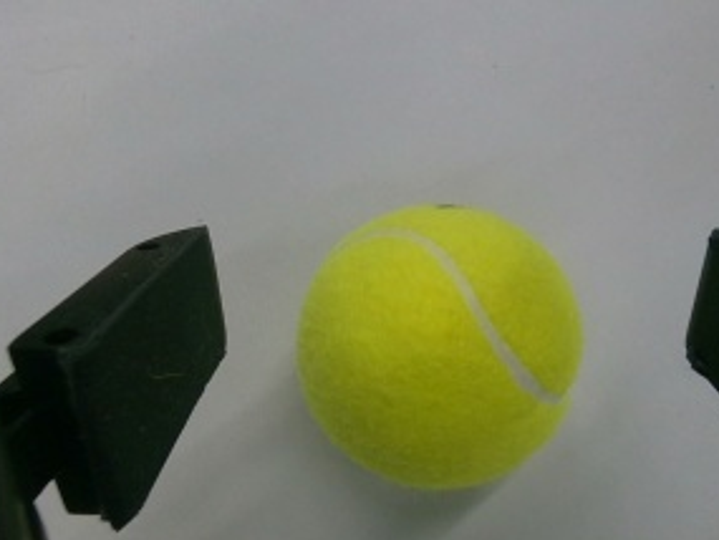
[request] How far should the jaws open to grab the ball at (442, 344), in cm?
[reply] 6.0 centimeters
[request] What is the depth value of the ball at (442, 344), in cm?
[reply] 10.0 centimeters
